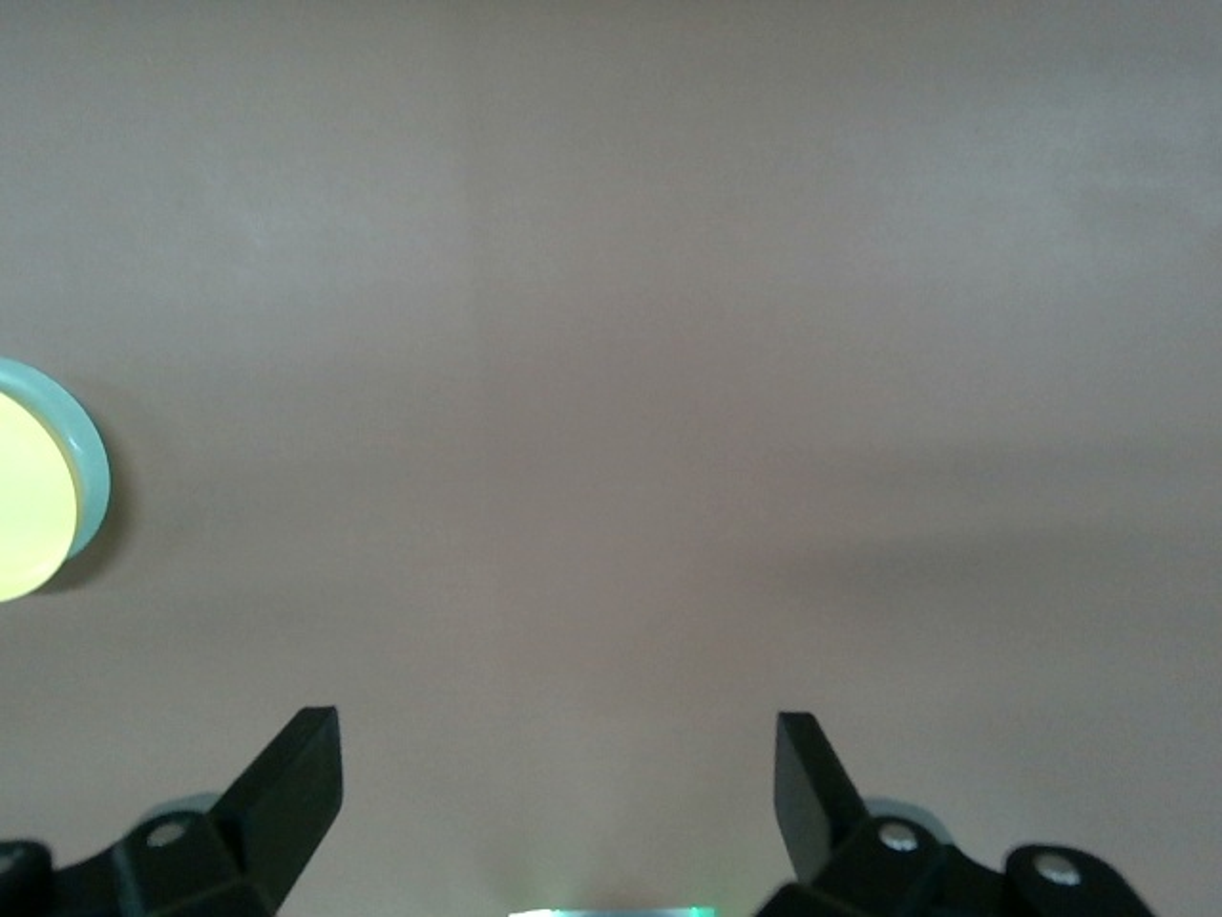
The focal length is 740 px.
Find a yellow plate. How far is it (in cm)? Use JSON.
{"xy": [35, 472], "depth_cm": 56.4}
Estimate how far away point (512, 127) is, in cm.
55.1
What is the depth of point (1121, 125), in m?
0.54
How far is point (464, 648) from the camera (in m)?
0.63
